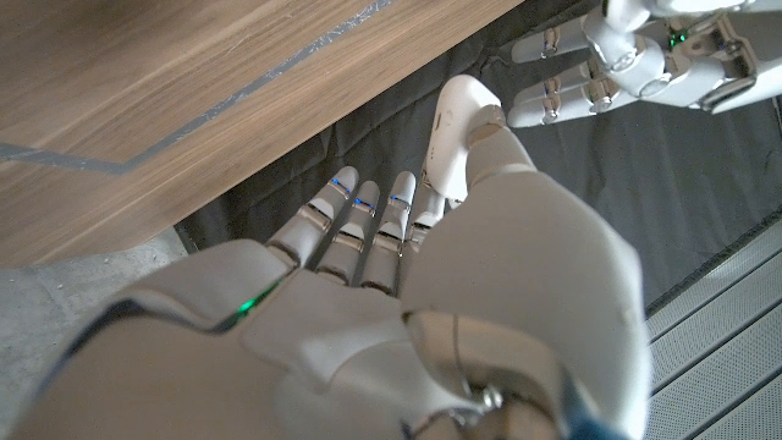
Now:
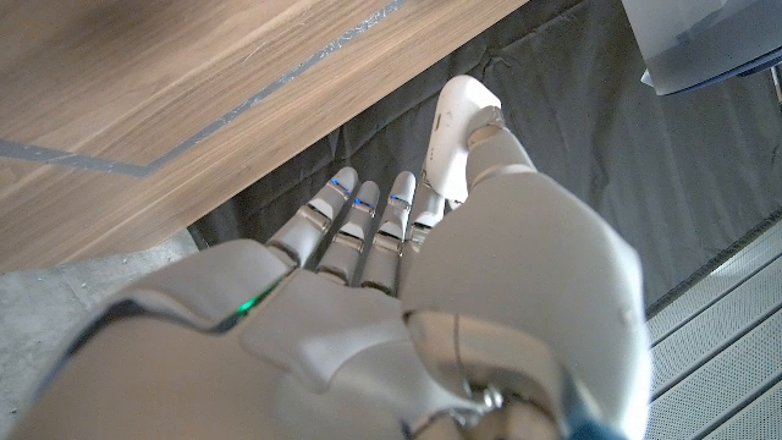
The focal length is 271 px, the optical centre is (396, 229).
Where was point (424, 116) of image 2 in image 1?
[420, 115]
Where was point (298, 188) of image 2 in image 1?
[289, 187]
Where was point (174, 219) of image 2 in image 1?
[158, 217]
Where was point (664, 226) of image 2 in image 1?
[658, 230]
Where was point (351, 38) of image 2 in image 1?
[342, 33]
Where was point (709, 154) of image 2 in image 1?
[704, 158]
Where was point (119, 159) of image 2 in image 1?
[92, 156]
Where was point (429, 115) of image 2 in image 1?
[425, 114]
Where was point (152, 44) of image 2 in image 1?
[120, 33]
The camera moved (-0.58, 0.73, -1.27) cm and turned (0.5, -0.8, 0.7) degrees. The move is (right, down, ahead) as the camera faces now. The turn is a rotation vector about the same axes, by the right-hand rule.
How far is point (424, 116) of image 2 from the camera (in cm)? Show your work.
In image 1: (420, 115)
Lens distortion: small, but non-square pixels can throw off triangulation
Depth: about 61.5 cm
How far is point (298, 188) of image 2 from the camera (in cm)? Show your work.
In image 1: (289, 187)
Lens distortion: small
With the camera's turn undone = (289, 187) rotated by (-0.5, 0.8, -0.7) degrees = (293, 191)
Shift in x = 293 - 298 = -5 px, too small to triangulate
Depth: about 61.2 cm
